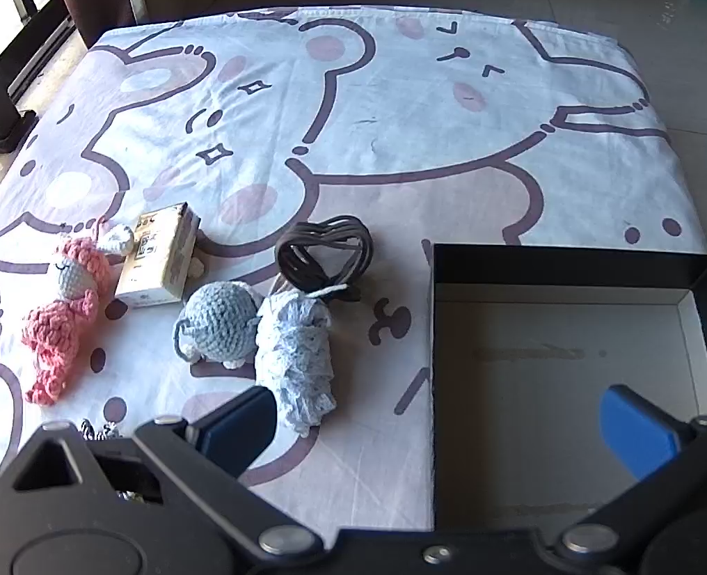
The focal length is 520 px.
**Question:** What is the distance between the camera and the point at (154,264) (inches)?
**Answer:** Around 14.3 inches.

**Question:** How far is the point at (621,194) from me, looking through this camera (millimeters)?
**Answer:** 403 millimeters from the camera.

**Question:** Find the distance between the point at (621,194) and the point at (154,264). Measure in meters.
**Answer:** About 0.388 meters apart.

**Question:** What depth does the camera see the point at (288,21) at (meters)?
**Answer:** The depth is 0.568 meters.

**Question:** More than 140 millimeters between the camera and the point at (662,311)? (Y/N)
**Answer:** Y

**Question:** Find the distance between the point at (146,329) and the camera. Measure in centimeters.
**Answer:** The camera is 37.5 centimeters from the point at (146,329).

